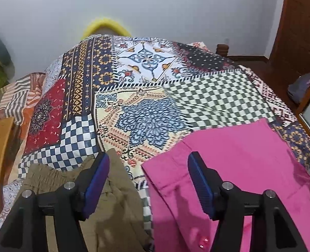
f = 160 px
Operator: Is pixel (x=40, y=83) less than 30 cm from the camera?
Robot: no
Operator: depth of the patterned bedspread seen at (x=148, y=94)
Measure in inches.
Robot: It's 14.5 in away.
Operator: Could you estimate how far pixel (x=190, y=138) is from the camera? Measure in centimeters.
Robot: Its depth is about 25.0 cm.
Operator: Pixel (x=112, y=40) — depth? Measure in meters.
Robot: Maybe 0.457 m.
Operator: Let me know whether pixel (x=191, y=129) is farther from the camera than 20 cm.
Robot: yes
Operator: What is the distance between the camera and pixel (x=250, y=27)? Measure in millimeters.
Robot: Maybe 1314 mm.
